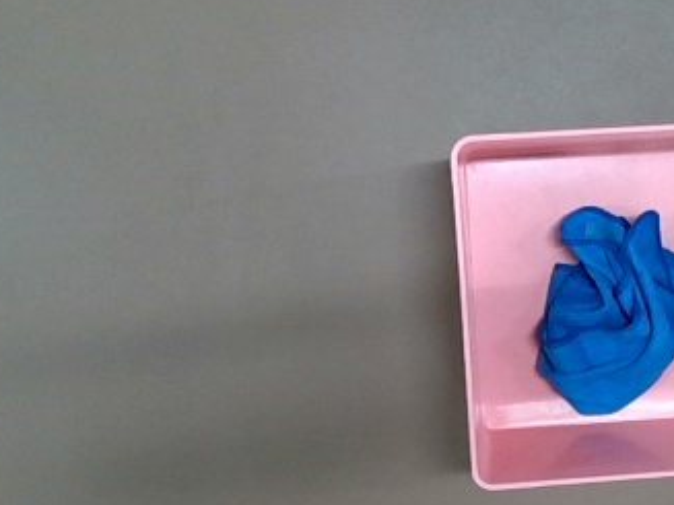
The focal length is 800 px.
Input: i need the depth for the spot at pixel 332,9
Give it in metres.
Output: 0.607 m, roughly.
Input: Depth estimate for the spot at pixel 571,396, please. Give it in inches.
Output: Roughly 23.7 in.
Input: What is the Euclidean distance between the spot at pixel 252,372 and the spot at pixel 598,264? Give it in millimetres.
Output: My estimate is 283 mm.
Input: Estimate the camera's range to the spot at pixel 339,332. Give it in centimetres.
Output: Somewhere near 63.1 cm.
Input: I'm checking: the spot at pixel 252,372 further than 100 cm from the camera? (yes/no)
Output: No.
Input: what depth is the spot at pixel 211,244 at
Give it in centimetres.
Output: Approximately 63.8 cm.
